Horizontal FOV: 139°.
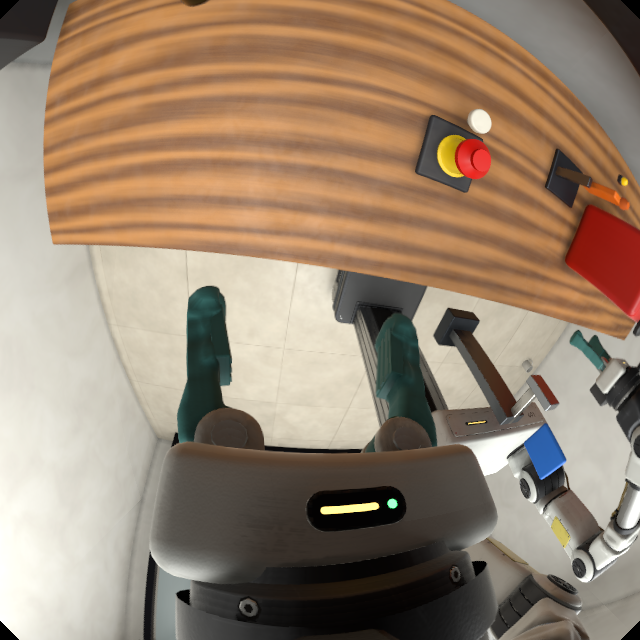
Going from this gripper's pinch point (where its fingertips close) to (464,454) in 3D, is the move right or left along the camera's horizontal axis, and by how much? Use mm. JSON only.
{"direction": "right", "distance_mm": 42}

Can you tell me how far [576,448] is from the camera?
1390 mm

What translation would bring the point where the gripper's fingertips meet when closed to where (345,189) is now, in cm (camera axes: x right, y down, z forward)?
(5.1, -22.5, 29.6)

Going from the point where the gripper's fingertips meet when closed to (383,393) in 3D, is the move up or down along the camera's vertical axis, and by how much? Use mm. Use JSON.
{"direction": "down", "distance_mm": 30}

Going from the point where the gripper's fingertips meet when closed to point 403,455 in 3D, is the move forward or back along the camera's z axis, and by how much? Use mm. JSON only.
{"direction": "back", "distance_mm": 73}

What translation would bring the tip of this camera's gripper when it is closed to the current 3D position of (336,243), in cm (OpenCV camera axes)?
(3.8, -14.2, 35.7)

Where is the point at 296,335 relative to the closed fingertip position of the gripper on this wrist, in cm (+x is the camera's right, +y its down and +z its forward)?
(-13.7, 9.6, 149.1)

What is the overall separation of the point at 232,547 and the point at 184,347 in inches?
72.19

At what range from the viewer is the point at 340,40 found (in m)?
0.25

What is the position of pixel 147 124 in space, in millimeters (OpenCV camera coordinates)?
(-303, -344, 304)

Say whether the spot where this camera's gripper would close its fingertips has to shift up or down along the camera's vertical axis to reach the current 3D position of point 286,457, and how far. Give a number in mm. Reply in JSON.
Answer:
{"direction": "down", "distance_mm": 27}

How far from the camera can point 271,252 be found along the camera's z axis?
481 millimetres

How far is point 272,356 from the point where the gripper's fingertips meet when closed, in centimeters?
163.2

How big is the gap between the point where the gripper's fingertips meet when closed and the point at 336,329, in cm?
148.8

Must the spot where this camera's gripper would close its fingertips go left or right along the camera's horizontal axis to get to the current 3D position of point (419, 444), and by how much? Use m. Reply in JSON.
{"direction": "right", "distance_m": 0.036}

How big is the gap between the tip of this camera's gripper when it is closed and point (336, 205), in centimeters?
37.4

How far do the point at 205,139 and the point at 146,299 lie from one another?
1.36 metres

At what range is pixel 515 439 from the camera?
0.43m

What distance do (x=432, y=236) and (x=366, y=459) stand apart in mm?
519

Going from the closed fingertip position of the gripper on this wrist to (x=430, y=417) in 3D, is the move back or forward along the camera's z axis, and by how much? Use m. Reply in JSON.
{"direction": "back", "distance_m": 0.042}
